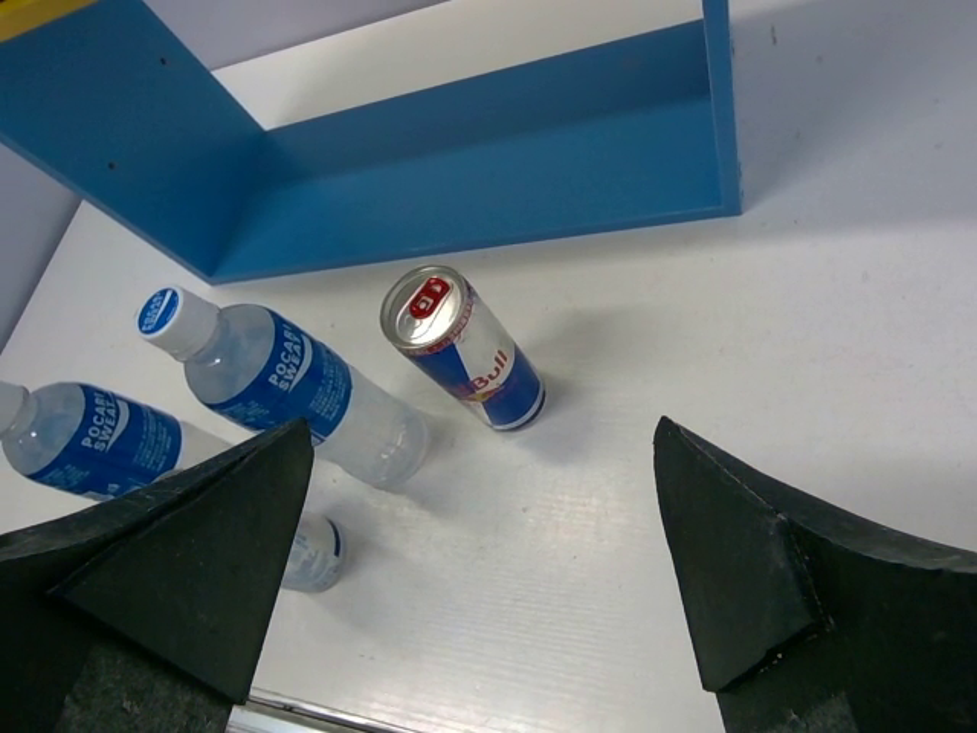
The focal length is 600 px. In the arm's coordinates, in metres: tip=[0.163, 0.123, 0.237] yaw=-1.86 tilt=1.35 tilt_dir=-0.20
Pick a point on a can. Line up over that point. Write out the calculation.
Can: pixel (435, 319)
Spot straight below the gripper: (649, 564)
Error right in the image ~ -0.075 m
Error up in the image ~ 0.108 m
Image right, in the arm's axes = (cos(yaw), sin(yaw)) = (cos(-1.86), sin(-1.86)) = (-0.285, -0.958)
Image up, in the arm's axes = (-sin(yaw), cos(yaw)) = (0.958, -0.285)
Move = error right * image right + error up * image up = -0.075 * (-0.285, -0.958) + 0.108 * (0.958, -0.285) = (0.125, 0.041) m
Goal = tip + move = (0.163, 0.123) + (0.125, 0.041) = (0.288, 0.164) m
Distance to move = sqrt(0.125**2 + 0.041**2) = 0.132 m
Lined up already (within 0.02 m)? 0.132 >= 0.02, so no
